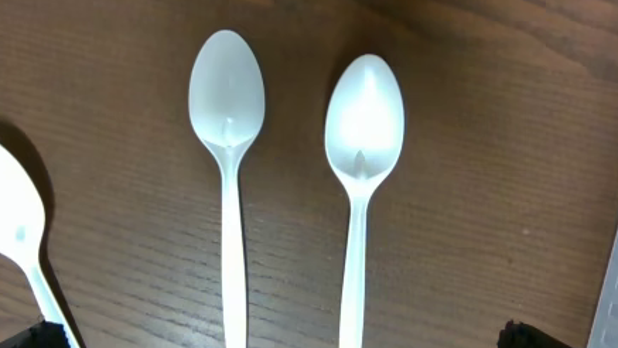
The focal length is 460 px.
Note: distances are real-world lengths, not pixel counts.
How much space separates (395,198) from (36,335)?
0.592ft

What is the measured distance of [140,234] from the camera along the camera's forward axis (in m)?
0.226

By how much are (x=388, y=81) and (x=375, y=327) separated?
0.122 m

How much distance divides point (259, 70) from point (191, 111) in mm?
39

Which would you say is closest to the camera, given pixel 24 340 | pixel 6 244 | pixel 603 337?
pixel 24 340

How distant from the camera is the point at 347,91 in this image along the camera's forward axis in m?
0.218

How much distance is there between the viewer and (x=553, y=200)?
0.240 m

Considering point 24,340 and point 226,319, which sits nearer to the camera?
point 24,340

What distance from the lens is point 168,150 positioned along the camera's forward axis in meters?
0.227

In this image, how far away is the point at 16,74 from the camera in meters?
0.222

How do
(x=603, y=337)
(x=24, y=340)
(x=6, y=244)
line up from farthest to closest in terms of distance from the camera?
(x=603, y=337)
(x=6, y=244)
(x=24, y=340)

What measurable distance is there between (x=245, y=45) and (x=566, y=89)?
0.163 meters

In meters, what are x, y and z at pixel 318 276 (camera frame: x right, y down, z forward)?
(0.005, 0.052, 0.232)

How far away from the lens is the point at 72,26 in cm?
22.4

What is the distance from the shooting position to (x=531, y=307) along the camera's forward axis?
23.9 centimetres

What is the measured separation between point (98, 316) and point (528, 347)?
20.6 cm

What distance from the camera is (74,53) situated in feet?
0.736

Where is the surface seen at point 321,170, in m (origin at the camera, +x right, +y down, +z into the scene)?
(0.006, -0.002, 0.232)

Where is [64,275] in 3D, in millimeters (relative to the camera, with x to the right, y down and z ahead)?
(-125, 51, 223)

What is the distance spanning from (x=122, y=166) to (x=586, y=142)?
0.234 meters

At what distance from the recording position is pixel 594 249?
0.790ft

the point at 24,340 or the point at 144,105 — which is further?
the point at 144,105
